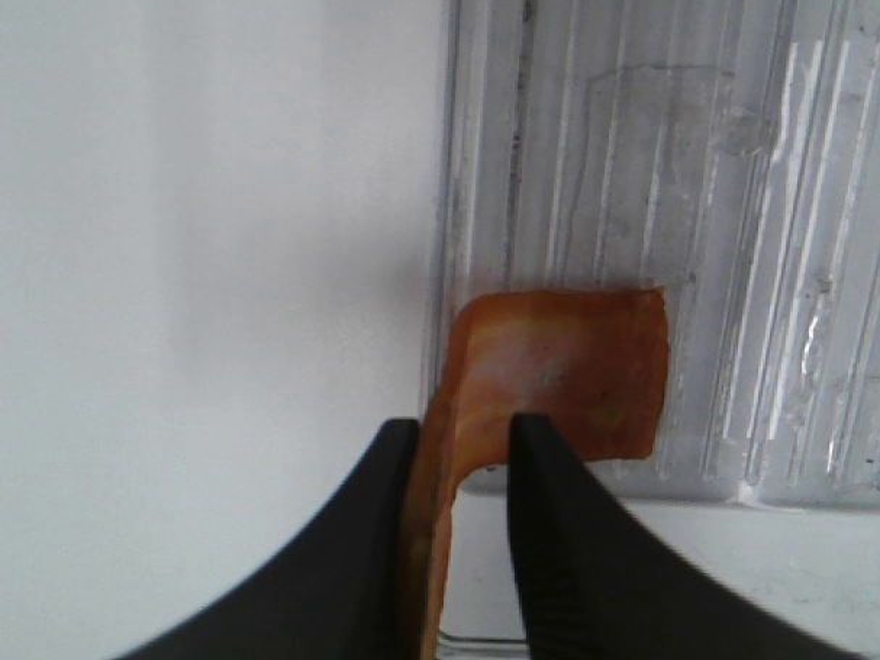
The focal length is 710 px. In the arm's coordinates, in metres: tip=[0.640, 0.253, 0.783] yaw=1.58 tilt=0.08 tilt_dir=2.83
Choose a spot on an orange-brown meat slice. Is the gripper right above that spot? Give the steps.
Orange-brown meat slice: at (558, 369)
Going straight down, the gripper lands at: (452, 359)
Offset right in the image ≈ 0.025 m
Offset up in the image ≈ -0.002 m
Image right, in the arm's axes = (cos(yaw), sin(yaw)) = (cos(1.58), sin(1.58)) = (-0.009, 1.000)
Image up, in the arm's axes = (-sin(yaw), cos(yaw)) = (-1.000, -0.009)
Move = offset right × image right + offset up × image up = 0.025 × (-0.009, 1.000) + (-0.002) × (-1.000, -0.009) = (0.002, 0.025) m
Target = tip + move = (0.640, 0.253) + (0.002, 0.025) = (0.642, 0.278) m
Distance to move = √(0.002² + 0.025²) = 0.025 m
Lined up (within 0.02 m)? 0.025 ≥ 0.02, so no
